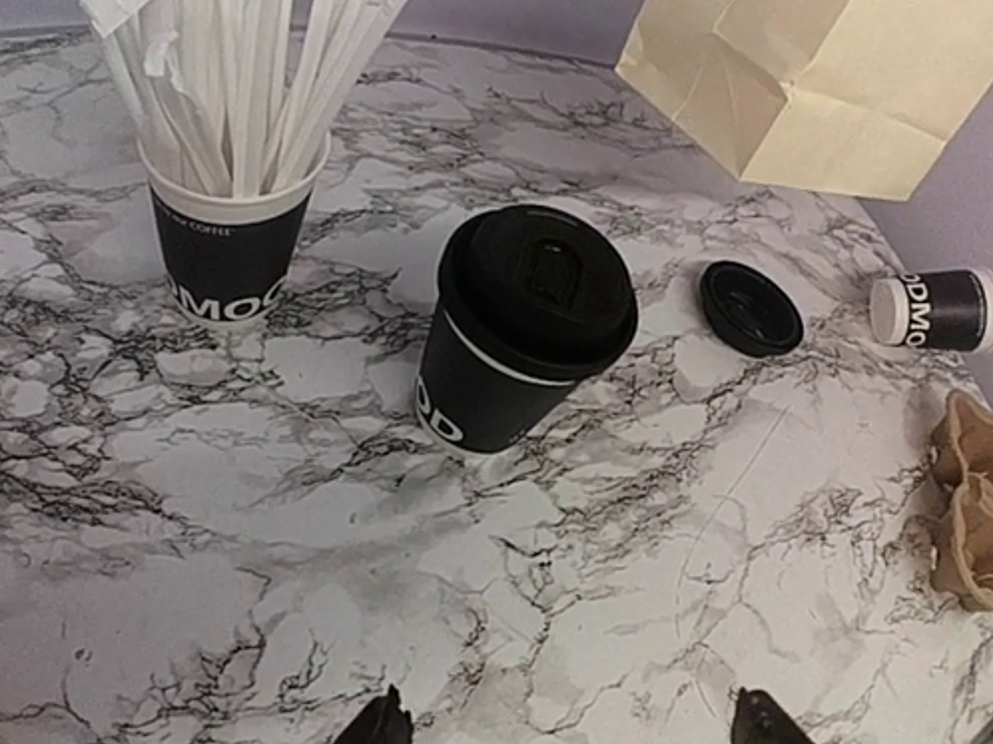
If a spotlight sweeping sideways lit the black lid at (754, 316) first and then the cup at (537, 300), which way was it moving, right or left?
left
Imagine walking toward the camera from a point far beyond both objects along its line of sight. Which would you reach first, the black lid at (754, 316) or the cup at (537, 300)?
the black lid
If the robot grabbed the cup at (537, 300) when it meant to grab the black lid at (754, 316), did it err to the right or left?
left
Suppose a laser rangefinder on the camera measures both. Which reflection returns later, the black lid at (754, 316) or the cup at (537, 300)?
the black lid
